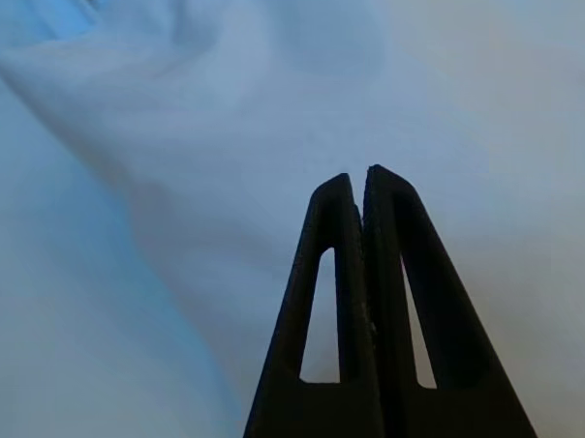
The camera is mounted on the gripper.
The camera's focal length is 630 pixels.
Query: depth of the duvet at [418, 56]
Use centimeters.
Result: Looks like 20.0 cm.
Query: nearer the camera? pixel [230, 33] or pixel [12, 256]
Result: Pixel [230, 33] is nearer.
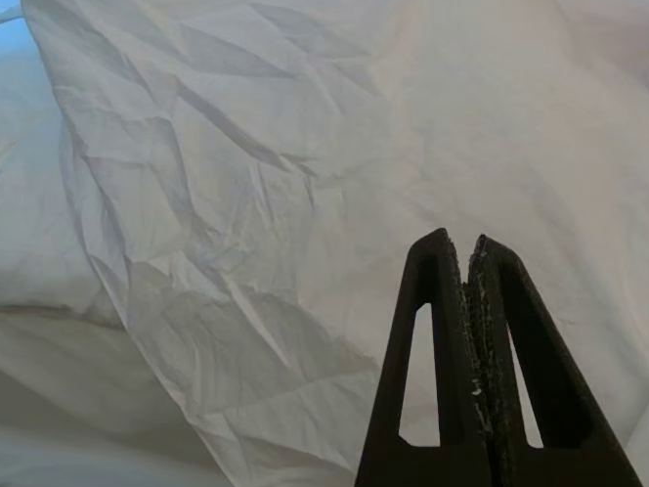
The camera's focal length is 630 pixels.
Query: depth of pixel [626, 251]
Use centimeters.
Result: Looks like 26.2 cm.
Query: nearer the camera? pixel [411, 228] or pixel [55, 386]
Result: Pixel [411, 228] is nearer.
